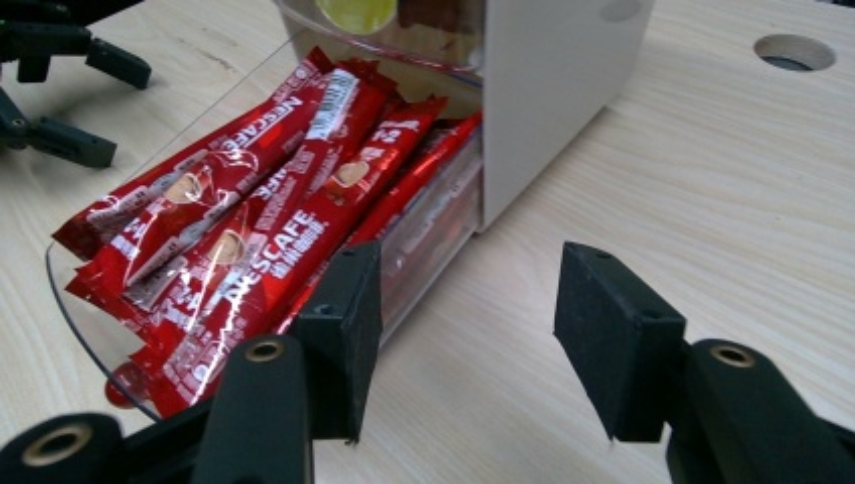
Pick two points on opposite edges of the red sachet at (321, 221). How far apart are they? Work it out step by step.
Real size ≈ 15.7 cm
Edges: (158, 410), (429, 98)
Size in the image = sqrt((429 - 158)^2 + (410 - 98)^2) = 413 px
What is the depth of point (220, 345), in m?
0.138
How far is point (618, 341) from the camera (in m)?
0.077
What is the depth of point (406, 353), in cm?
20.2
